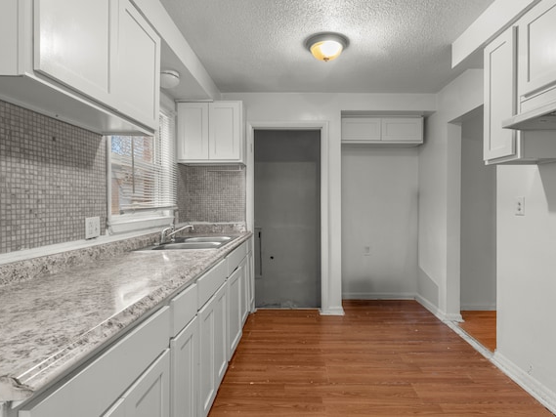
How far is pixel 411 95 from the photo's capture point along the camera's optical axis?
3.69 meters

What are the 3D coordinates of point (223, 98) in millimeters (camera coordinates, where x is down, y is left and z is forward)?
(-1216, 601, 3745)

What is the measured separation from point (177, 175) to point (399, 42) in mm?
2240

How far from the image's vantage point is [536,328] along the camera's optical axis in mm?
2051

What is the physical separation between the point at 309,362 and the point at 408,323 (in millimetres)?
1343

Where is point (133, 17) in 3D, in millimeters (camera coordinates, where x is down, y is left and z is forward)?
(-888, 670, 1584)

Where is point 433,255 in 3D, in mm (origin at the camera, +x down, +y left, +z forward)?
(524, -1734, 3756)

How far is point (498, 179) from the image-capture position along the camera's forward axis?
2484 mm

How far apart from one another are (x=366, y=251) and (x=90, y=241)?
3261 mm

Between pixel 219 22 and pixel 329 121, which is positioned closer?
pixel 219 22

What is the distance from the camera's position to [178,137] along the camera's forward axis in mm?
3309

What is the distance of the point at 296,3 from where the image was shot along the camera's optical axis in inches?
81.2

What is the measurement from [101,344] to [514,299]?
252cm

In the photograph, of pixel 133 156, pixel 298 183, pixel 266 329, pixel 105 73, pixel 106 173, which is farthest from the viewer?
pixel 298 183

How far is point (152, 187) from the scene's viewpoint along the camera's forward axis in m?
2.76

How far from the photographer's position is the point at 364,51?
2681 mm

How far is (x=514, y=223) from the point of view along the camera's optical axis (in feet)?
7.50

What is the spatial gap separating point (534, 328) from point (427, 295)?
1826 millimetres

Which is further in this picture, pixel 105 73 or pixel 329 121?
pixel 329 121

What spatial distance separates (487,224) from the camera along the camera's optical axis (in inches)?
147

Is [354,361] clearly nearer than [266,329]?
Yes

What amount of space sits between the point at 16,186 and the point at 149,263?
62cm

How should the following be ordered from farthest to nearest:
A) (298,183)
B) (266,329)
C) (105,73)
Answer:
(298,183) > (266,329) > (105,73)
